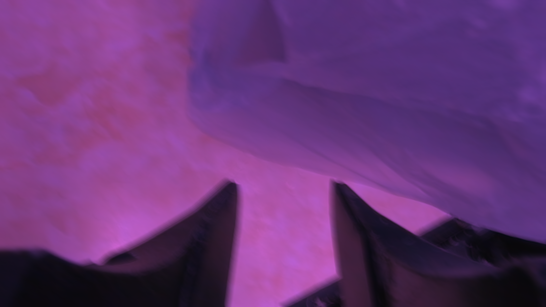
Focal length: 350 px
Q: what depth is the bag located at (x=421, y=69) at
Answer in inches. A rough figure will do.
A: about 4 inches
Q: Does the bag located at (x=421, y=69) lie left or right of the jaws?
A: right
